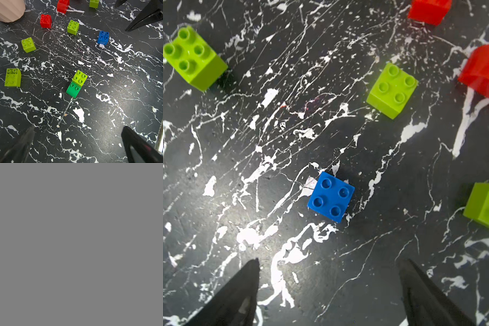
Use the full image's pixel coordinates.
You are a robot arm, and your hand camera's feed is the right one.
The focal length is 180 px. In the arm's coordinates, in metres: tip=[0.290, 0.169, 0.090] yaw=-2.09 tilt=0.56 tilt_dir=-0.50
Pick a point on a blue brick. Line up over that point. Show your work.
Blue brick: pixel (330, 196)
Going straight down, the gripper lands at: (332, 231)
Offset right in the image ≈ -0.002 m
Offset up in the image ≈ 0.031 m
Image right, in the arm's axes = (cos(yaw), sin(yaw)) = (cos(-2.09), sin(-2.09)) = (-0.496, -0.868)
Image up, in the arm's axes = (-sin(yaw), cos(yaw)) = (0.868, -0.496)
Move = offset right × image right + offset up × image up = -0.002 × (-0.496, -0.868) + 0.031 × (0.868, -0.496) = (0.028, -0.014) m
Target = tip + move = (0.290, 0.169) + (0.028, -0.014) = (0.318, 0.155) m
Distance to move = √(0.028² + (-0.014)²) = 0.031 m
Lined up before moving (within 0.02 m)? 0.031 ≥ 0.02, so no
